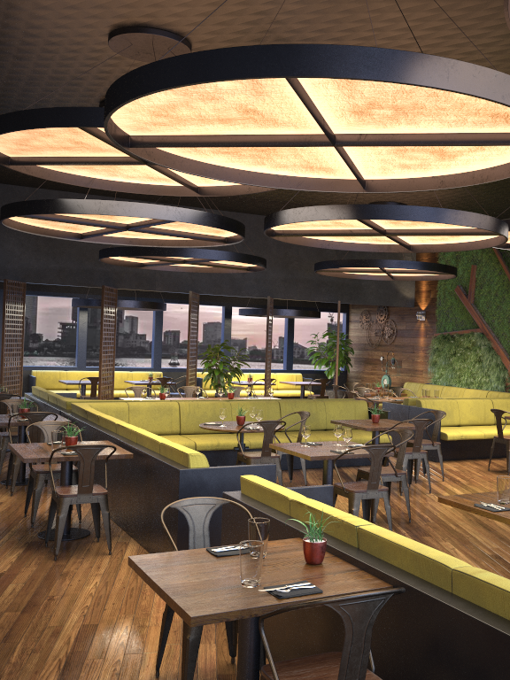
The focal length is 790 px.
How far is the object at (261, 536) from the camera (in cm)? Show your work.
Edge pixels: (267, 517), (264, 557)
Actual span ≈ 19.0 cm
Apparent span = √((267 - 264)² + (557 - 517)²) = 40 px
Distance from the camera = focal length × actual span / apparent span = 790 × 19.0 / 40 = 375.2 cm
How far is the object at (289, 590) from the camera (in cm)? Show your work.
Edge pixels: (263, 588), (322, 591)
Actual span ≈ 24.5 cm
Apparent span = √((322 - 263)² + (591 - 588)²) = 59 px
Distance from the camera = focal length × actual span / apparent span = 790 × 24.5 / 59 = 328.1 cm
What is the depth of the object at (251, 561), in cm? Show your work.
Edge pixels: (251, 540), (251, 588)
Actual span ≈ 20.2 cm
Apparent span = 588 - 540 = 48 px
Distance from the camera = focal length × actual span / apparent span = 790 × 20.2 / 48 = 332.5 cm
